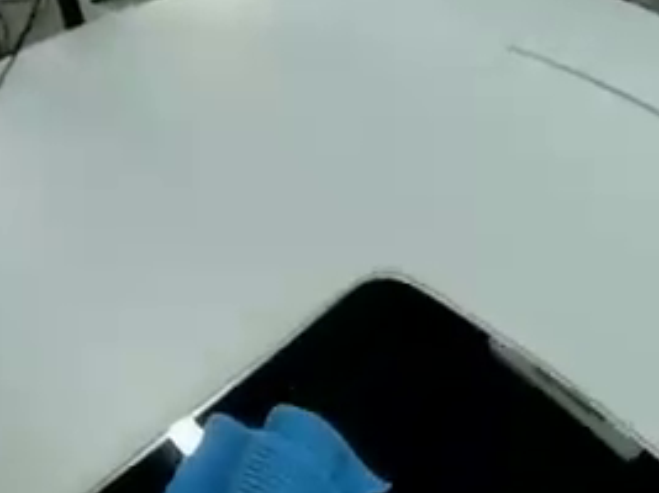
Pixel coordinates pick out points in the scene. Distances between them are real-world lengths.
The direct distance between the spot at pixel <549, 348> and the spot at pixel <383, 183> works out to 12 centimeters.
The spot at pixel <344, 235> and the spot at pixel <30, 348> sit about 14 centimeters from each other.
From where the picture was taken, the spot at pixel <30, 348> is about 18 centimeters away.
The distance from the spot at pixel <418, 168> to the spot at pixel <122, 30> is 43 centimeters.
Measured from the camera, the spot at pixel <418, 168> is 27 centimeters away.
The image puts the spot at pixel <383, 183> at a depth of 26 centimeters.
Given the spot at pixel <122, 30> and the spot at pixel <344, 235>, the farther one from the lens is the spot at pixel <122, 30>.
